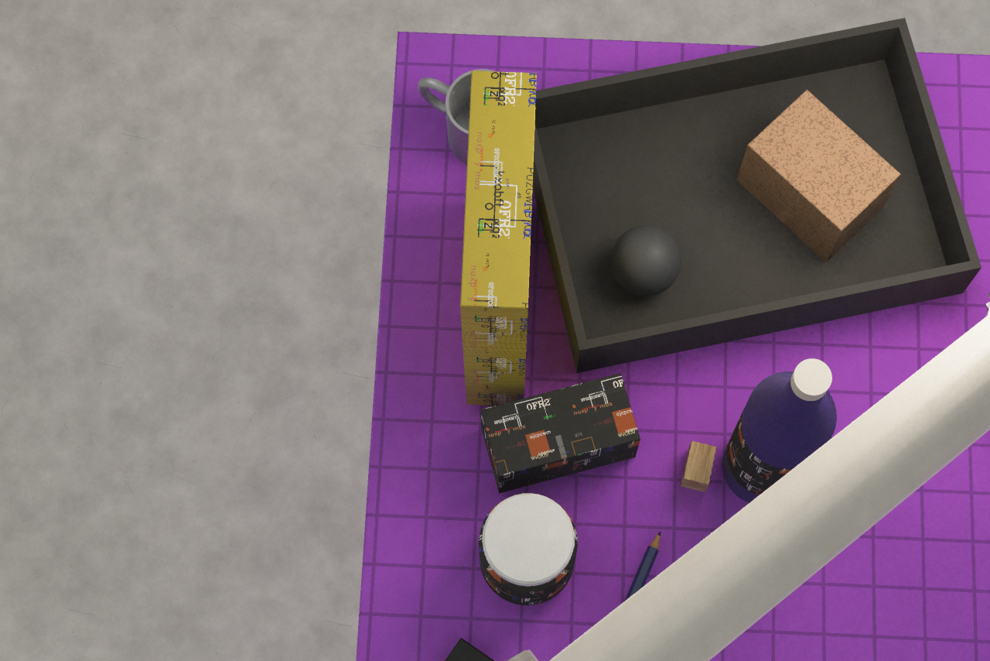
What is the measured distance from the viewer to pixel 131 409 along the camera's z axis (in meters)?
2.767

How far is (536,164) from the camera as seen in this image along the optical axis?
1.796 metres

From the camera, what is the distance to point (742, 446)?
1655 mm

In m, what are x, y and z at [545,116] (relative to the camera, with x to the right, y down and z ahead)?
(0.049, -0.208, 1.861)

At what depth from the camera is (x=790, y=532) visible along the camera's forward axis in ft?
4.001

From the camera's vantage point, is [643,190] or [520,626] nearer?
[520,626]

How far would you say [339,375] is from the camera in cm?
278.1

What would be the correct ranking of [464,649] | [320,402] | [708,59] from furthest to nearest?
[320,402] > [708,59] > [464,649]

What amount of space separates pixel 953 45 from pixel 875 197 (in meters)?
1.261

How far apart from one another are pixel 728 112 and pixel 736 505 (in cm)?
39.4

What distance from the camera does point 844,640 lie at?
5.699 ft

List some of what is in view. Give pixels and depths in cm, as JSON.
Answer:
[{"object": "box", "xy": [817, 176], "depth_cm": 177.4}, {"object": "bottle", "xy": [780, 428], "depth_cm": 157.3}]

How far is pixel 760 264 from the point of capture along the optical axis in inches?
72.53

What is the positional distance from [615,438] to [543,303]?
0.178m

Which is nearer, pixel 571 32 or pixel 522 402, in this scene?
pixel 522 402

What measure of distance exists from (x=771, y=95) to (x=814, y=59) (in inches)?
2.24

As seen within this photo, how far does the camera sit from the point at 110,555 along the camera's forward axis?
2703 millimetres

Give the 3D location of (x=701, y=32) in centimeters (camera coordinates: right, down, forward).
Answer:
(31.8, -45.7, 294.4)
